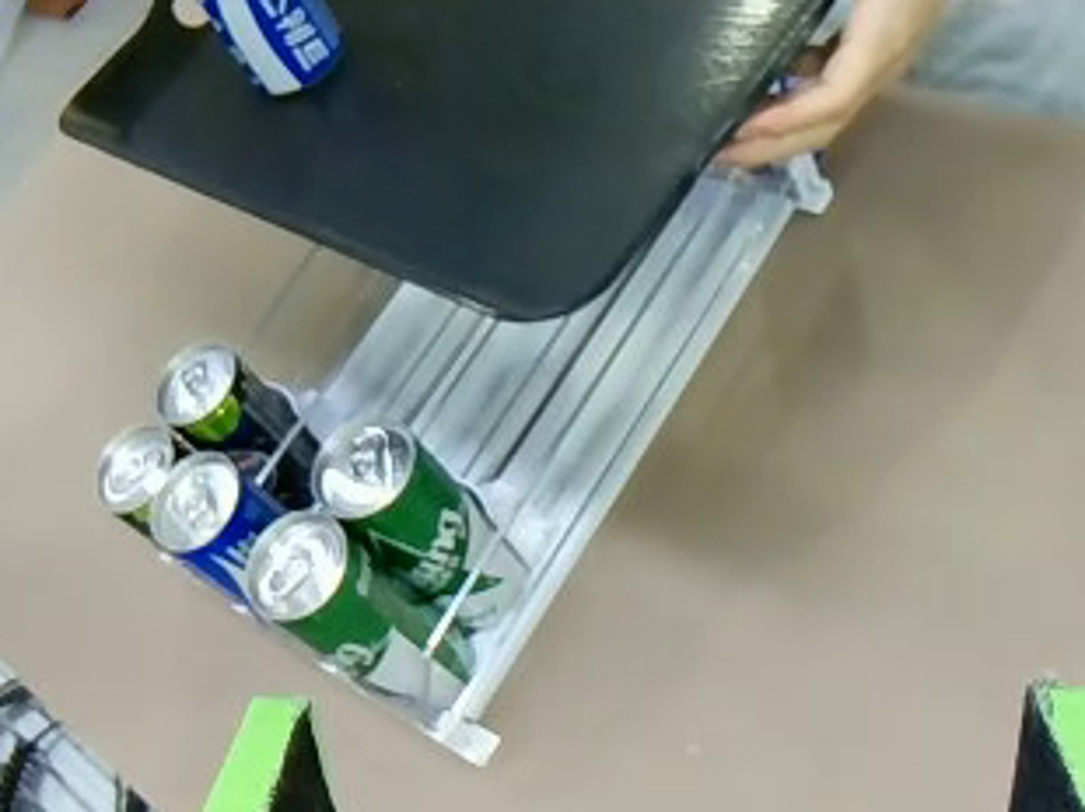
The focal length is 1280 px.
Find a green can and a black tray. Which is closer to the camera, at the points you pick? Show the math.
Green can: pixel (376, 481), depth ≈ 53.6 cm
Black tray: pixel (554, 50), depth ≈ 59.9 cm
Comparison: 53.6 < 59.9
Closer: green can
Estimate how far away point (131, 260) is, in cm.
90.9
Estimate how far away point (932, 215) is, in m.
0.713
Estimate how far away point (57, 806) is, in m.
0.823
